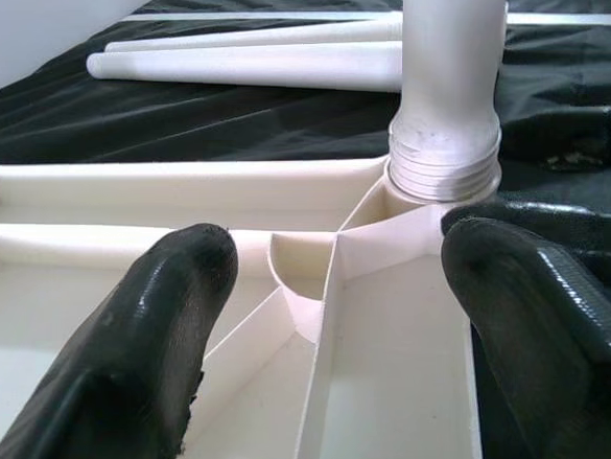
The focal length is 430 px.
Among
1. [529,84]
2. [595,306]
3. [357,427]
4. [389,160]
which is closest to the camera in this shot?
[595,306]

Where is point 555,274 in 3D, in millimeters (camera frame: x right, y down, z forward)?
(39, 7, 66)

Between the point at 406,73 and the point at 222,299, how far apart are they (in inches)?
5.21

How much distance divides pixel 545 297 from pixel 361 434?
10.7 centimetres

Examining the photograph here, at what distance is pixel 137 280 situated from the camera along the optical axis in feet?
0.23

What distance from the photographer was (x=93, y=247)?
0.793 ft

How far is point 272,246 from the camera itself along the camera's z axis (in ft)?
0.67

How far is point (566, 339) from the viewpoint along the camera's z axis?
6.1cm

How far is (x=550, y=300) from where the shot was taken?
0.06m

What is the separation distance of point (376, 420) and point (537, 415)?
92mm

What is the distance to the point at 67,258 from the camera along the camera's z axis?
0.836ft

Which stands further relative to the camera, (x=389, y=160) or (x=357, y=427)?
(x=389, y=160)

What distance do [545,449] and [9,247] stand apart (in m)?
0.30

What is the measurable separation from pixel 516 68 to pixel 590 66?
6.0 cm

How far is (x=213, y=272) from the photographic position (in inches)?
3.33

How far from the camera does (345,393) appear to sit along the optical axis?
0.16 meters

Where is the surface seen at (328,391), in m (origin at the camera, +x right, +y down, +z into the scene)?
(0.009, 0.063, 0.165)

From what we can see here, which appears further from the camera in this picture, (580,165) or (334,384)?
(580,165)

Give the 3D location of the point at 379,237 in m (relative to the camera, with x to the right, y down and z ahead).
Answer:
(0.034, 0.004, 0.198)

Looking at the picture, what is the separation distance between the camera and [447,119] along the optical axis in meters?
0.18

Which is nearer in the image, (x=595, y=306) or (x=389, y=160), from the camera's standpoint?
(x=595, y=306)

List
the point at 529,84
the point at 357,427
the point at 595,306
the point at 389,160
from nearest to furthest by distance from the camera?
the point at 595,306 < the point at 357,427 < the point at 389,160 < the point at 529,84
